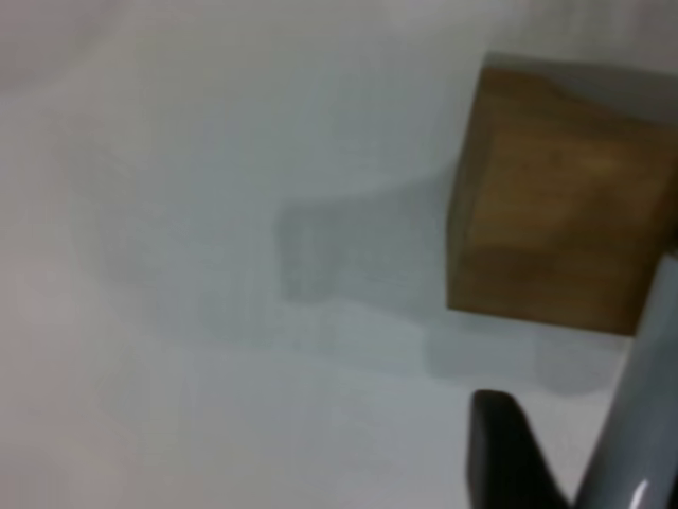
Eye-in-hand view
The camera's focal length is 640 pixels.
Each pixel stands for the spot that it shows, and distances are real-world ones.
how far the spot at (371, 54) from the spot at (154, 97) 4.5 cm
What's the spatial distance between the spot at (530, 407) and the spot at (608, 313)? 6.1 cm
Checking: how far is the spot at (530, 407) from my camera right now? 16.0 cm
What's the camera depth reading for the spot at (608, 313)? 10.6 cm
